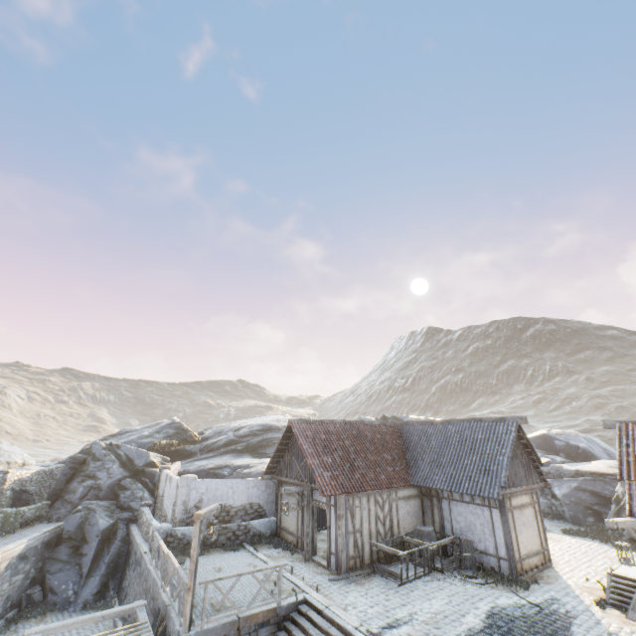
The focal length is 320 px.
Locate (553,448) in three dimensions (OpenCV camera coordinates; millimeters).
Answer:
(22784, 12668, 30828)

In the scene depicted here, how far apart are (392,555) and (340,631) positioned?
220 inches

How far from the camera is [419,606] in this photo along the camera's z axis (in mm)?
10484

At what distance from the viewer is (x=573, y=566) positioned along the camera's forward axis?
1362cm

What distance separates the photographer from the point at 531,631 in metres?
9.19

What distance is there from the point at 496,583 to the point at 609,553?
813cm

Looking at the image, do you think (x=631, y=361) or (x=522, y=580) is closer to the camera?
(x=522, y=580)

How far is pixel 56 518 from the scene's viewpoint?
20.3 m

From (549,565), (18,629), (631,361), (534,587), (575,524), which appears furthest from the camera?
(631,361)

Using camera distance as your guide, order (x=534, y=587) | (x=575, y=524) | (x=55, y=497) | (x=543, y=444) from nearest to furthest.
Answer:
(x=534, y=587) → (x=575, y=524) → (x=55, y=497) → (x=543, y=444)

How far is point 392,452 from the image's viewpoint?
17516mm

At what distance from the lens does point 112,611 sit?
34.5ft

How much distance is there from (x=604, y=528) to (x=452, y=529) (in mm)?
11336

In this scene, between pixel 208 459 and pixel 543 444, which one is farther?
pixel 543 444

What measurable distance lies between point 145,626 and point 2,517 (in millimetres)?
14953

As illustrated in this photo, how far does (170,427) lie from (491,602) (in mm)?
28728

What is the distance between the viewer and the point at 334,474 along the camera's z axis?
1418cm

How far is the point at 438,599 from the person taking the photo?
10.9 meters

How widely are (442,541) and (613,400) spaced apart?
68921 mm

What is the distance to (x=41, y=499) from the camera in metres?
22.3

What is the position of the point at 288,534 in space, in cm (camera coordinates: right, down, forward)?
(-148, 1093, 1608)

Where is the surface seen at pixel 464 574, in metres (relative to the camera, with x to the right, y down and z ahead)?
(5.80, 10.17, 12.59)

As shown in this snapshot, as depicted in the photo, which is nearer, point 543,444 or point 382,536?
point 382,536
